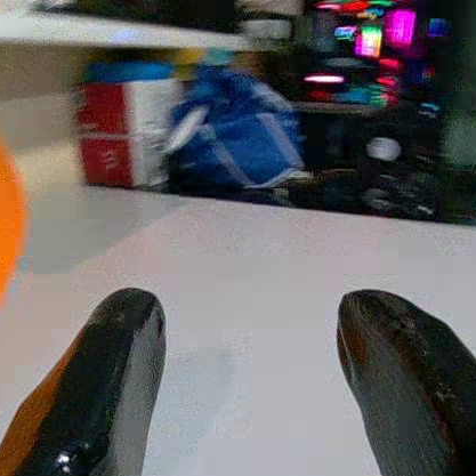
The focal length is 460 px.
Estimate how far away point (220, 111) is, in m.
0.940
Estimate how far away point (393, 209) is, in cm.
97.5
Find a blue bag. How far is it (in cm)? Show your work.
Position in the image: (234, 139)
Endpoints: (175, 127), (298, 127)
Apparent size = 298 - 175 = 123 px
Actual size ≈ 26.0 cm
Distance from the camera = focal length * actual size / apparent size = 460 * 26.0 / 123 = 97.2 cm
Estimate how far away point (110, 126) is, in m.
0.945
